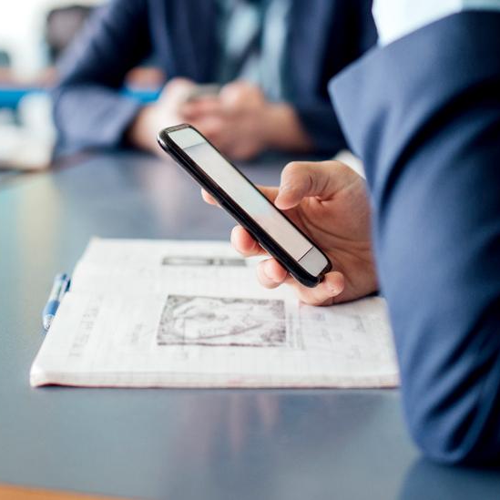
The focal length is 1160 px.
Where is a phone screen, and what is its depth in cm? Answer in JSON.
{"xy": [246, 196], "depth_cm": 80.4}
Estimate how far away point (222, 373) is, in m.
0.715
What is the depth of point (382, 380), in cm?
73.3
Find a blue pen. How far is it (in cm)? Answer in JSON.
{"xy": [55, 299], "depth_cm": 82.5}
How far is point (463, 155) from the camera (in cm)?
64.5
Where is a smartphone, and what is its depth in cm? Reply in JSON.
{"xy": [246, 204], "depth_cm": 80.0}
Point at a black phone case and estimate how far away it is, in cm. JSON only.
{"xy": [238, 209], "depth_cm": 78.9}
